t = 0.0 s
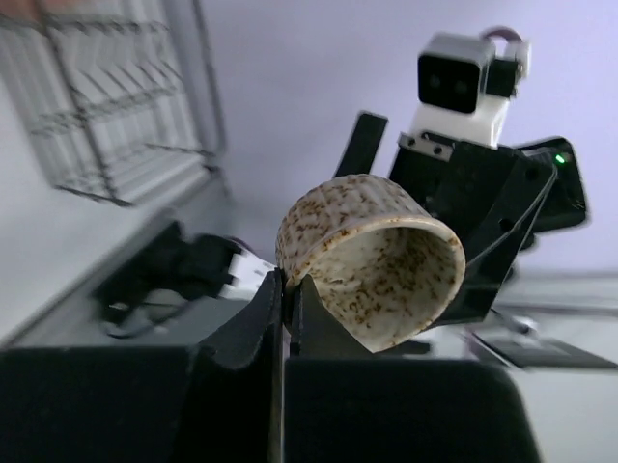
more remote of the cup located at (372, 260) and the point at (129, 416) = cup located at (372, 260)
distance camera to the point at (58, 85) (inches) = 17.3
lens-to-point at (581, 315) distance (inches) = 29.8
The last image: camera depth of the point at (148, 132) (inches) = 23.2
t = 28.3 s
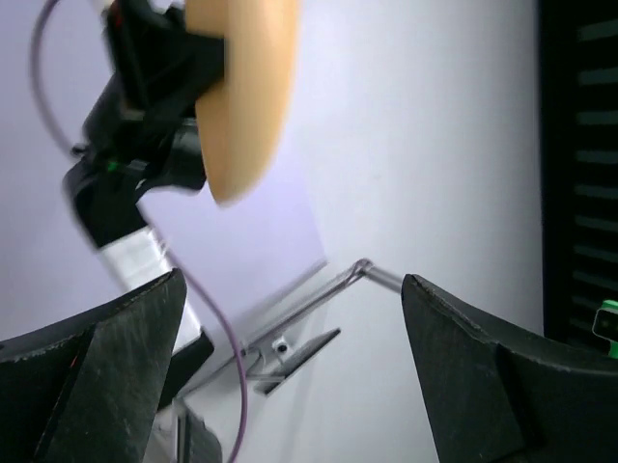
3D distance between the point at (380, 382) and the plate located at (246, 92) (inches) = 49.0
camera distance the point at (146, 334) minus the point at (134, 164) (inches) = -9.9
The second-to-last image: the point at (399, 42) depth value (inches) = 23.2
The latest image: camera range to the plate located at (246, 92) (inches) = 9.1
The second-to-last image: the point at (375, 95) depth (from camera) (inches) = 25.2
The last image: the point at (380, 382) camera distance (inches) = 50.6
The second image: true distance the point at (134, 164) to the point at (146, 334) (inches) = 11.6
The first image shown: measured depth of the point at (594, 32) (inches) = 20.6
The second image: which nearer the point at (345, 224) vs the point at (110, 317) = point at (110, 317)
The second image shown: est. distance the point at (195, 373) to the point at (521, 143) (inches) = 58.2
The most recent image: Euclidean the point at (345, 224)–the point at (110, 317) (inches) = 39.3
